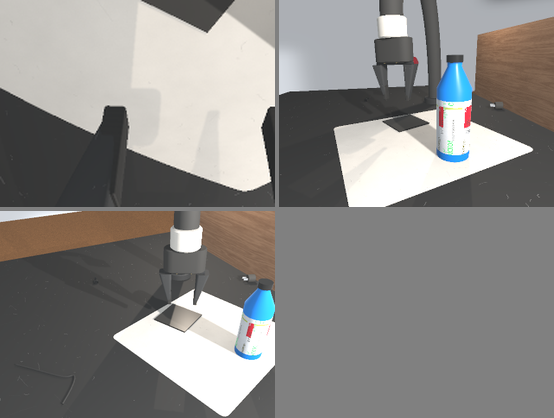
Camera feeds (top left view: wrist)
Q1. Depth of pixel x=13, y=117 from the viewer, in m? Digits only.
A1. 0.291

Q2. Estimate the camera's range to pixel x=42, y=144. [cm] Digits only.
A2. 32.3

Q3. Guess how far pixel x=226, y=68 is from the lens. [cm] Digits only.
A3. 21.9

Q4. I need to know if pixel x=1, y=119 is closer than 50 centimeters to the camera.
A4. Yes

